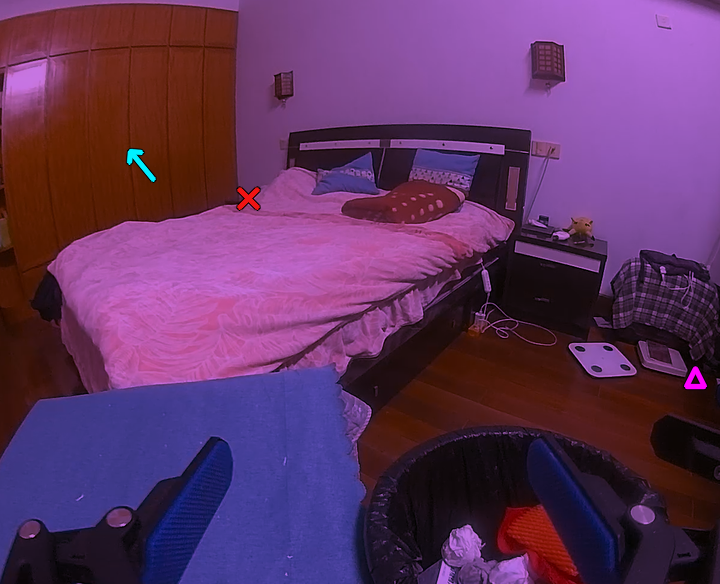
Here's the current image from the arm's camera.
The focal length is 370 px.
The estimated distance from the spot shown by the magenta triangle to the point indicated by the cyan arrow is 4.15 meters.
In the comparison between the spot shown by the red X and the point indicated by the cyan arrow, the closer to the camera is the point indicated by the cyan arrow.
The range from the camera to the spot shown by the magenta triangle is 1.21 meters.
